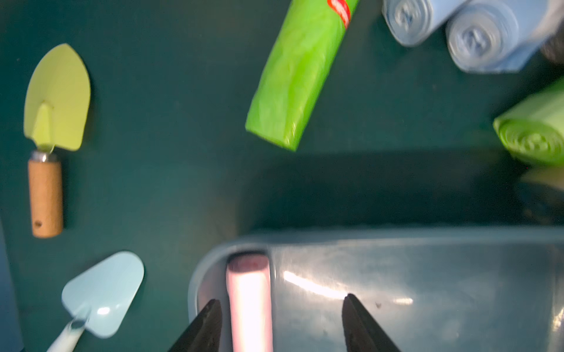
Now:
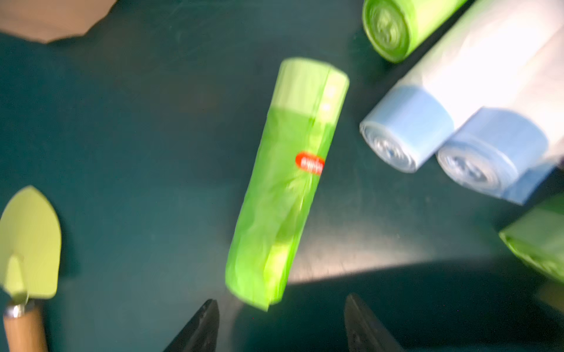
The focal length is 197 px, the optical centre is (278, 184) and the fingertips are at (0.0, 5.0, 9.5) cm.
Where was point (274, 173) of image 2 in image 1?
[307, 10]
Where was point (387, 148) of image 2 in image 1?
[407, 15]
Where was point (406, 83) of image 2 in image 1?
out of view
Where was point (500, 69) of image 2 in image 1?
out of view
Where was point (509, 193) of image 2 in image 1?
[509, 62]
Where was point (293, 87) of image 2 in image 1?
out of view
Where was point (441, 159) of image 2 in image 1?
[451, 39]
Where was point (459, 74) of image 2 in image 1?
out of view
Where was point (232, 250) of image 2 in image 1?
[259, 88]
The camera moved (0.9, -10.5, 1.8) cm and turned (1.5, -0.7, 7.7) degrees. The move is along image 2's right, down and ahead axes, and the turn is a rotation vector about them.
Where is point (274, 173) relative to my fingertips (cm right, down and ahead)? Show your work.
In image 1: (307, 10)
Lens distortion: small
Without the rotation = (307, 10) rotated by (-1.5, 0.7, -7.7) degrees = (286, 16)
Shift in y = 16 - 173 = -157 px
Pixels from centre = 16 - 184 = -168 px
Depth = (focal length × move down - pixels from centre × move ahead) / shift = (197 × (-10.5) - (-168) × 1.8) / (-157) = (-2068.5 - (-302.4)) / (-157) = -1766.1 / (-157) = 11.2 cm
Right of the camera = (x - centre x) × depth / focal length = (274 - 278) × 11.2 / 197 = -0.2 cm
Down from the camera = (y - centre y) × depth / focal length = (173 - 184) × 11.2 / 197 = -0.6 cm
Offset = (right, down, depth) - fingertips = (-0.2, -0.6, 11.2) - (0.0, 5.0, 9.5) = (-0.2, -5.6, 1.7) cm
Between the fingers? no
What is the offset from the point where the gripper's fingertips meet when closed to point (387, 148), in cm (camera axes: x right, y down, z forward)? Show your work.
In image 1: (407, 15)
Lens distortion: small
Without the rotation = (407, 15) rotated by (-1.5, 0.7, -7.7) degrees = (384, 7)
Shift in y = 7 - 148 = -141 px
Pixels from centre = 7 - 184 = -177 px
Depth = (focal length × move down - pixels from centre × move ahead) / shift = (197 × (-10.5) - (-177) × 1.8) / (-141) = (-2068.5 - (-318.6)) / (-141) = -1749.9 / (-141) = 12.4 cm
Right of the camera ≈ 6.9 cm
Down from the camera ≈ -2.1 cm
Offset = (right, down, depth) - fingertips = (6.9, -2.1, 12.4) - (0.0, 5.0, 9.5) = (6.9, -7.1, 2.9) cm
Between the fingers? no
